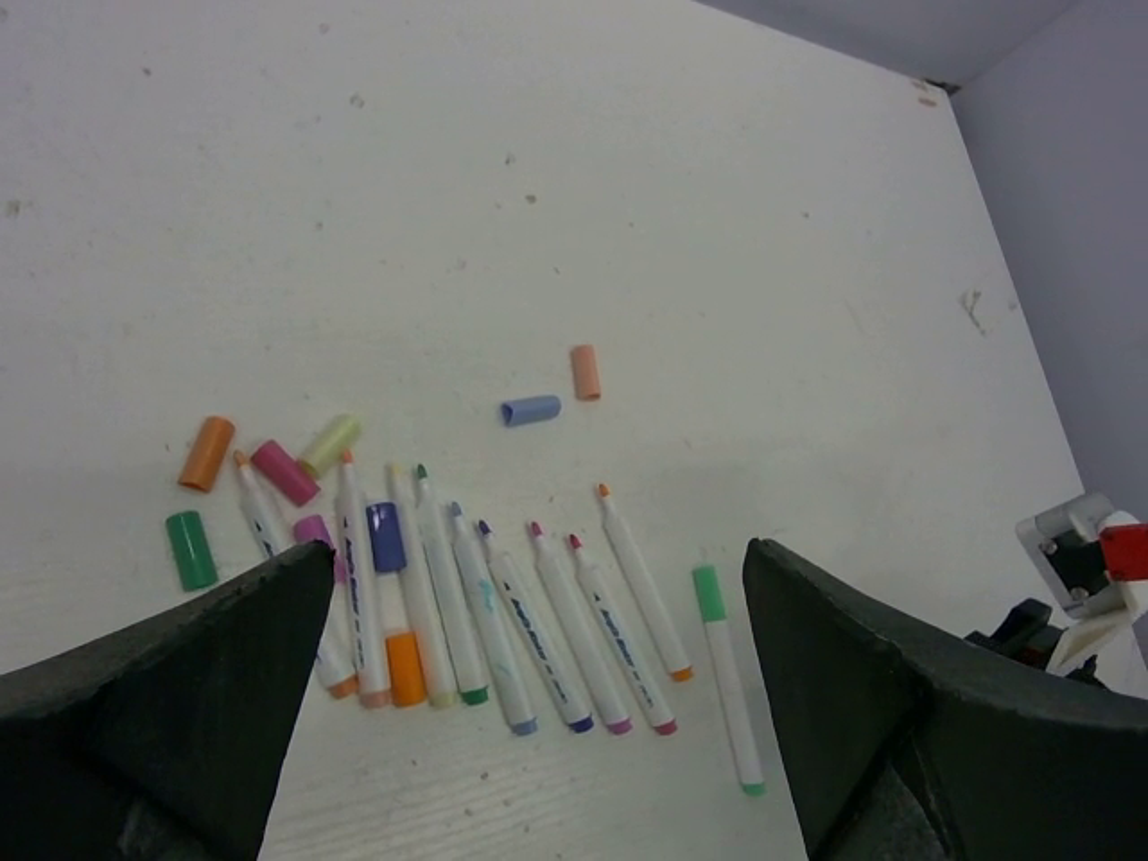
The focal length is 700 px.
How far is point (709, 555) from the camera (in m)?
0.408
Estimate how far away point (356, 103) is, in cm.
37.6
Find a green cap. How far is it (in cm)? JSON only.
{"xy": [707, 583], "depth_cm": 39.7}
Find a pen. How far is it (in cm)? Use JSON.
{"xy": [571, 707], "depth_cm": 33.2}
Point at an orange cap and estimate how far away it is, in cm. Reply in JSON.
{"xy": [205, 458], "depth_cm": 28.4}
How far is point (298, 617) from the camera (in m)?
0.128
